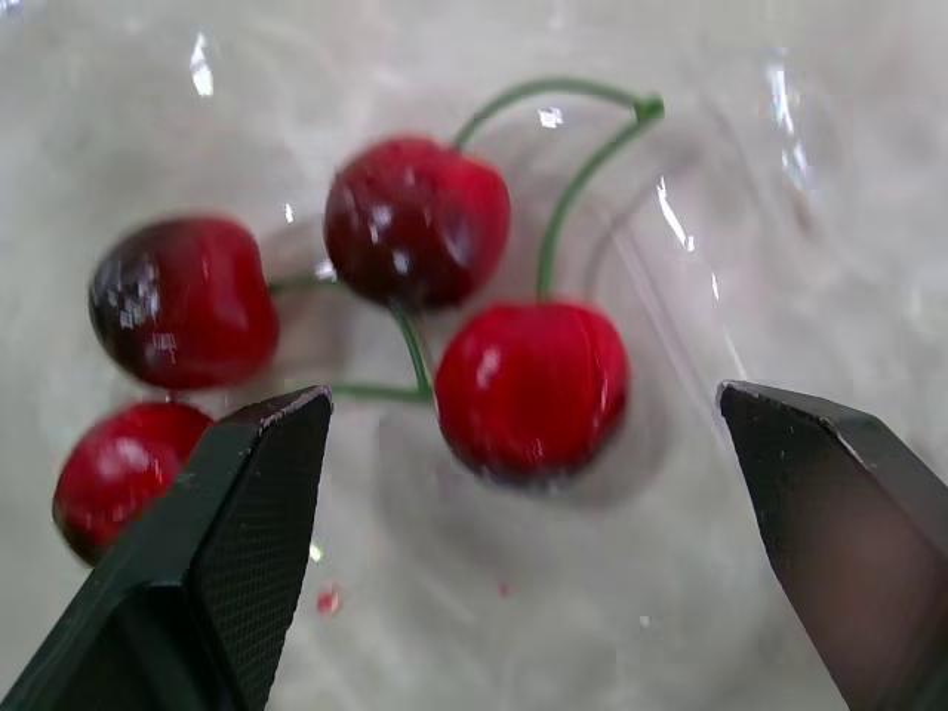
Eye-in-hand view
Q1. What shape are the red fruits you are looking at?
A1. Round, roughly spherical

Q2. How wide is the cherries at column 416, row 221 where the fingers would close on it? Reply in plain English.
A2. Around 31mm across.

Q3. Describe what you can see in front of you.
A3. Several shiny red cherries with green stems, possibly artificial, lie on a pale, mottled grey surface, with what looks like clear plastic around them. Two dark gripper fingers reach in from the lower left and lower right, and the left one partly covers one of the cherries.

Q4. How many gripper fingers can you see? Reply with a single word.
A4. Two

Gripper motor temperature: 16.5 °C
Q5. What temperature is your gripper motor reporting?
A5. My gripper motor is reporting 16.5 °C.

